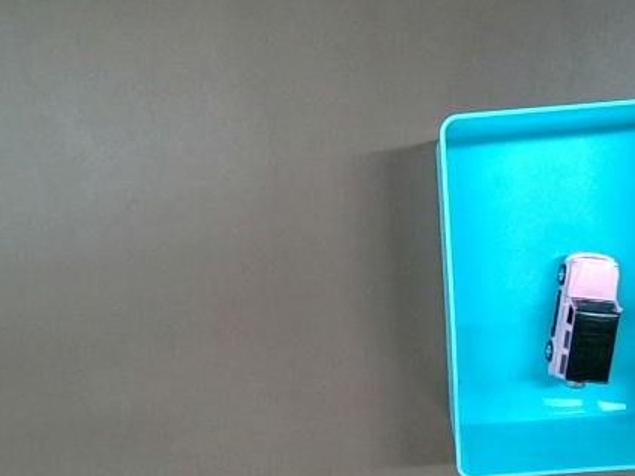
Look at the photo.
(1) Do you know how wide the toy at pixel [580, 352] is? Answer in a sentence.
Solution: The width across the toy at pixel [580, 352] works out to 5.6 centimetres.
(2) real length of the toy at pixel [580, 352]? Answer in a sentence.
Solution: The maximum extent of the toy at pixel [580, 352] is roughly 13.1 centimetres.
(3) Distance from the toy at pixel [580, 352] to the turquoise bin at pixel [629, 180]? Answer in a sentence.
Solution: The distance separating the turquoise bin at pixel [629, 180] and the toy at pixel [580, 352] is roughly 17.2 centimetres.
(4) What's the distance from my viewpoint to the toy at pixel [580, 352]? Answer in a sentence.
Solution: The z-distance from the camera to the toy at pixel [580, 352] is 55.1 centimetres.
